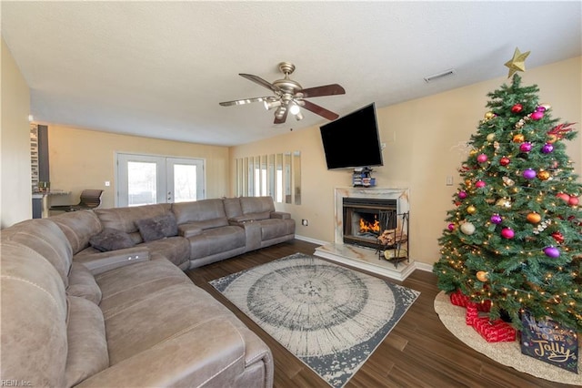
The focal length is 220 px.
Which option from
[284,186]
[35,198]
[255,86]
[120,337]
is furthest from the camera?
[284,186]

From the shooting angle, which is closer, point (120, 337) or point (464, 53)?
point (120, 337)

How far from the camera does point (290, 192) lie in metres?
5.05

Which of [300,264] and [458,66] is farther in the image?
[300,264]

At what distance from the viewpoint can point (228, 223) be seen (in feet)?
13.1

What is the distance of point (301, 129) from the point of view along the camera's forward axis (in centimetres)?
467

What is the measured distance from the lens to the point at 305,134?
4.60m

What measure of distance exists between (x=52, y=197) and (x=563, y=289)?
745 cm

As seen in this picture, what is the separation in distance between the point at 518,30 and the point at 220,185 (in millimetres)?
6685

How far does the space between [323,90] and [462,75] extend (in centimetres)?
170

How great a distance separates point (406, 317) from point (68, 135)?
671 centimetres

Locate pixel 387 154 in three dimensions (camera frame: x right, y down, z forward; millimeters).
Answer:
(1533, -626, 3424)

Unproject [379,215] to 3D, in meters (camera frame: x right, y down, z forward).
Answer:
(1.47, 0.35, 3.59)

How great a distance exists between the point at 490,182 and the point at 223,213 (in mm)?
3795

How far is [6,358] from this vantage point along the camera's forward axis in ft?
1.71

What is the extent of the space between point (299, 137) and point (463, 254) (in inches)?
139

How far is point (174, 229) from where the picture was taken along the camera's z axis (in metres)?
3.19

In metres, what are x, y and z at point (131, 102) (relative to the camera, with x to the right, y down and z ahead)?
(-2.34, -1.34, 3.18)

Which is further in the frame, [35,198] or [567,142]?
[35,198]

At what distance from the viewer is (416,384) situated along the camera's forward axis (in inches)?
53.3

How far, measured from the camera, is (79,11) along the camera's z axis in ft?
5.01

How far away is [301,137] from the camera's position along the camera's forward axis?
4.68 m

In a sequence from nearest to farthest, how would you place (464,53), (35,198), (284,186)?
(464,53), (35,198), (284,186)
